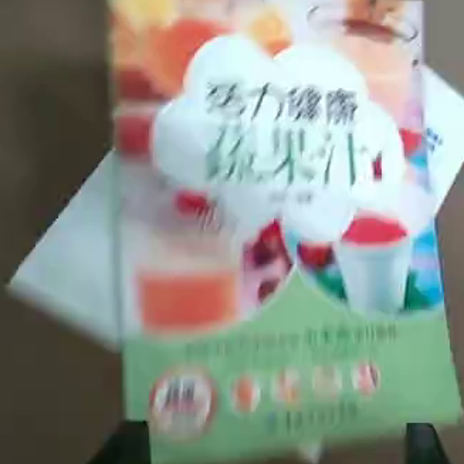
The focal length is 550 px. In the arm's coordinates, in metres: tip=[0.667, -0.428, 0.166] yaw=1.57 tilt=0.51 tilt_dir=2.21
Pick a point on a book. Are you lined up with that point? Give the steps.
Book: at (281, 288)
Spot straight below the gripper: (199, 405)
Gap right in the picture ≈ 0.041 m
Gap up in the picture ≈ 0.057 m
Picture right, in the arm's axes = (cos(yaw), sin(yaw)) = (cos(1.57), sin(1.57)) = (0.001, 1.000)
Picture up, in the arm's axes = (-sin(yaw), cos(yaw)) = (-1.000, 0.001)
Move = gap right * picture right + gap up * picture up = 0.041 * (0.001, 1.000) + 0.057 * (-1.000, 0.001) = (-0.057, 0.041) m
Goal = tip + move = (0.667, -0.428) + (-0.057, 0.041) = (0.610, -0.387) m
Distance to move = sqrt((-0.057)^2 + 0.041^2) = 0.070 m
Lined up (within 0.02 m)? 0.070 >= 0.02, so no
